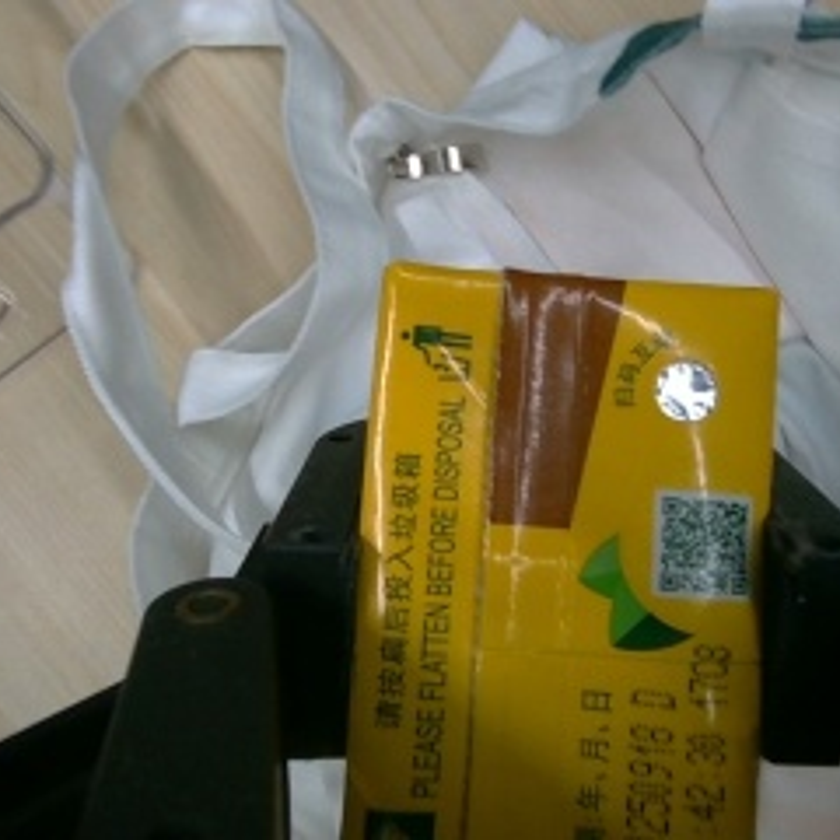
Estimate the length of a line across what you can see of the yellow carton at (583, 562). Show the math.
Actual size ≈ 3.9 cm
Endpoints: (366, 550), (754, 572)
Apparent size = √((754 - 366)² + (572 - 550)²) = 389 px
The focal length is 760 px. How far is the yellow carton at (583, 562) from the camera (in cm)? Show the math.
Depth = focal length × actual size / apparent size = 760 × 3.9 / 389 = 7.6 cm
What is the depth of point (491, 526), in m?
0.08
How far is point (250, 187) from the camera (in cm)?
26.8
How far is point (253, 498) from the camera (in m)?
0.23
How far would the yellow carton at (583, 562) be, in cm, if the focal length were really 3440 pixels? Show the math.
Depth = focal length × actual size / apparent size = 3440 × 3.9 / 389 = 34.5 cm
